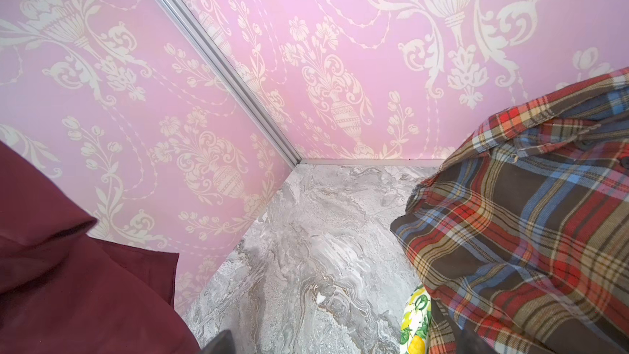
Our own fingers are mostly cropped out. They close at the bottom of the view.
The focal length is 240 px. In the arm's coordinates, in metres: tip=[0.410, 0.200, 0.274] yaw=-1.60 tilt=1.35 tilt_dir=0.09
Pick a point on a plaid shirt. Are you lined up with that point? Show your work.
Plaid shirt: at (540, 236)
Where the gripper would land, going straight down: below the image
Error right in the image: about 0.126 m
Error up in the image: about 0.106 m
Image right, in the arm's axes = (cos(yaw), sin(yaw)) = (cos(-1.60), sin(-1.60)) = (-0.029, -1.000)
Image up, in the arm's axes = (-sin(yaw), cos(yaw)) = (1.000, -0.029)
Move = error right * image right + error up * image up = 0.126 * (-0.029, -1.000) + 0.106 * (1.000, -0.029) = (0.102, -0.129) m
Target = tip + move = (0.410, 0.200) + (0.102, -0.129) = (0.512, 0.071) m
Distance to move = sqrt(0.102^2 + (-0.129)^2) = 0.164 m
Lined up (within 0.02 m)? 0.164 >= 0.02, so no
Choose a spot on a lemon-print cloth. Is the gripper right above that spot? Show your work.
Lemon-print cloth: at (412, 353)
Where the gripper would land, going straight down: below the image
Error right in the image: about -0.024 m
Error up in the image: about 0.063 m
Image right, in the arm's axes = (cos(yaw), sin(yaw)) = (cos(-1.60), sin(-1.60)) = (-0.029, -1.000)
Image up, in the arm's axes = (-sin(yaw), cos(yaw)) = (1.000, -0.029)
Move = error right * image right + error up * image up = -0.024 * (-0.029, -1.000) + 0.063 * (1.000, -0.029) = (0.064, 0.022) m
Target = tip + move = (0.410, 0.200) + (0.064, 0.022) = (0.474, 0.222) m
Distance to move = sqrt(0.064^2 + 0.022^2) = 0.068 m
Lined up (within 0.02 m)? 0.068 >= 0.02, so no
